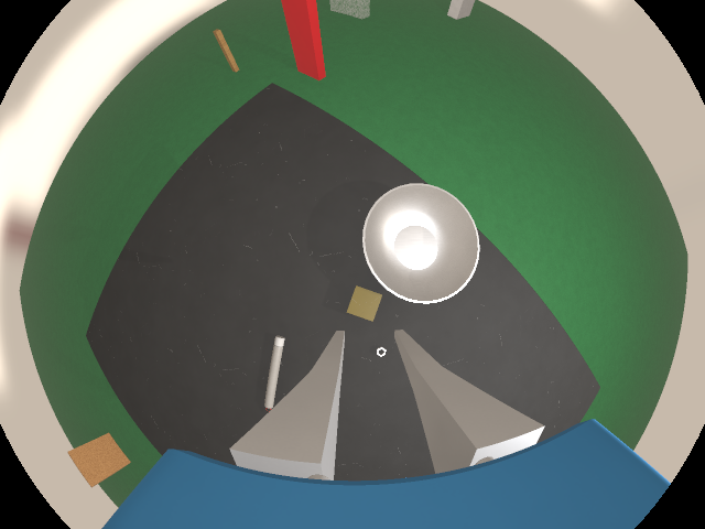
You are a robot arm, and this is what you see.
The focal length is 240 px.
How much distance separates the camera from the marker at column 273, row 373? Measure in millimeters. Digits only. 328
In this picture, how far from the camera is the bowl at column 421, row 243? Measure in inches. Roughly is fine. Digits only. 14
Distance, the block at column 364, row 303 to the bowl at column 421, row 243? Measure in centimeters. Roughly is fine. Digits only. 13
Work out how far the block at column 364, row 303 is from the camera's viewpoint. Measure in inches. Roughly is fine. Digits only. 13
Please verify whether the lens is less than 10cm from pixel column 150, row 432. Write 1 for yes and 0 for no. 0
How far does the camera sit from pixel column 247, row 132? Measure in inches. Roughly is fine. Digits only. 16
